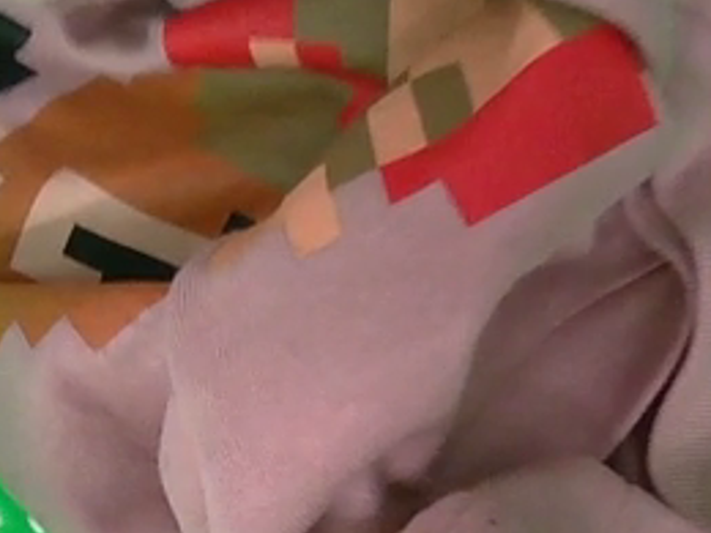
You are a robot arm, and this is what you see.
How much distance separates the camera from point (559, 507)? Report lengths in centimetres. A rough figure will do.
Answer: It's about 15 centimetres away.
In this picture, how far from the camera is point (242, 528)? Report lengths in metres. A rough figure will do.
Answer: Its depth is about 0.14 metres.
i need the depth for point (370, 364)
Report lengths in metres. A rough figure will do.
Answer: Approximately 0.14 metres.
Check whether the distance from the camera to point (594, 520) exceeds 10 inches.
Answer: No
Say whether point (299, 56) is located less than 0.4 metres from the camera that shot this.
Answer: Yes
